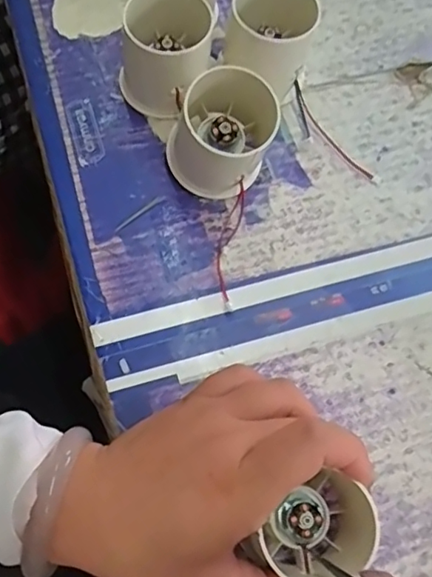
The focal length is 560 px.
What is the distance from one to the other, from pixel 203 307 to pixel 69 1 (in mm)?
233

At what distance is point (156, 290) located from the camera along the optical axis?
31.3 cm

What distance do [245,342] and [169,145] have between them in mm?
126

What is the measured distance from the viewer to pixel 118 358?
0.296 metres

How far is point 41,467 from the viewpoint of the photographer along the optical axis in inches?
9.23

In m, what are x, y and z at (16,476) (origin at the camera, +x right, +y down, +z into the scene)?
(-0.084, 0.080, 0.227)

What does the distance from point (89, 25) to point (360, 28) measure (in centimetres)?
18.1

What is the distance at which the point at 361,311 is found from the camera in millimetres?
320

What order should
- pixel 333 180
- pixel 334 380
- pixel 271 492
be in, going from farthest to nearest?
pixel 333 180, pixel 334 380, pixel 271 492

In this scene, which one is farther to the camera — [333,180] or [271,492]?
[333,180]

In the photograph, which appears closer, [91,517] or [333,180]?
[91,517]

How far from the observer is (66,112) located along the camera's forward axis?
0.346 metres

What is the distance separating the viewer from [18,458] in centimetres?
23.2

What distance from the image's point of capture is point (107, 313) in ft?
1.000

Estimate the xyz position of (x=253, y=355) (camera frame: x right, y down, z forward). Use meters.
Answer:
(0.019, 0.038, 0.306)

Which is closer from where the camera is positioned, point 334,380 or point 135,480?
point 135,480

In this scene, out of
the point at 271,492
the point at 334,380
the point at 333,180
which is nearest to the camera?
the point at 271,492

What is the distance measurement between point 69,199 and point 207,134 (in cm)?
8.7

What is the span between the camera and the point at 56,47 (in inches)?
14.34

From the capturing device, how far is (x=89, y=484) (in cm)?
23.8

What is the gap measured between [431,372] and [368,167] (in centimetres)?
12.9

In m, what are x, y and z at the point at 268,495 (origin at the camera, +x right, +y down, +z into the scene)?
(0.020, 0.082, 0.217)

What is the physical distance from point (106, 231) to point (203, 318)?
2.96 inches
